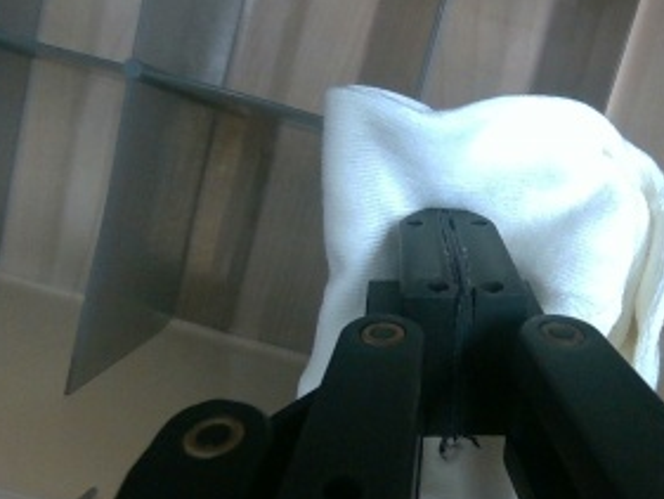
Prompt: quick check: pixel column 5, row 405 or pixel column 187, row 284 closer to cam? Reply in plain English.
Response: In this photo, of pixel column 5, row 405 and pixel column 187, row 284, the one closer to the camera is pixel column 5, row 405.

Prompt: quick check: pixel column 29, row 135 or pixel column 124, row 450 closer to cam? Reply in plain English.
Response: In this photo, of pixel column 29, row 135 and pixel column 124, row 450, the one closer to the camera is pixel column 124, row 450.

Prompt: quick check: pixel column 138, row 424 or pixel column 539, row 22 closer to cam? Reply in plain English.
Response: In this photo, of pixel column 138, row 424 and pixel column 539, row 22, the one closer to the camera is pixel column 138, row 424.

Prompt: Is pixel column 159, row 360 at less than 28 cm from the camera?
Response: yes

